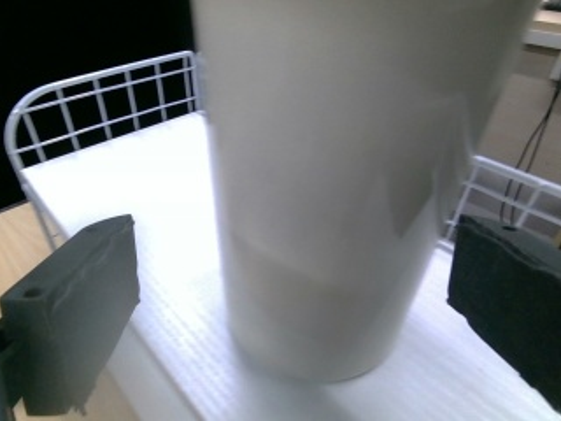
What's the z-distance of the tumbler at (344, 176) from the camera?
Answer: 9.3 centimetres.
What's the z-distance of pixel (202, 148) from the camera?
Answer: 28.3 centimetres.
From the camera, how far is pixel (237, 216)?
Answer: 11.5 centimetres.
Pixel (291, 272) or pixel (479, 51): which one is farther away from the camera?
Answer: Pixel (291, 272).
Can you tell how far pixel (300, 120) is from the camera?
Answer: 8.7 centimetres.
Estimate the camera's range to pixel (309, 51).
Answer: 7.8 centimetres.
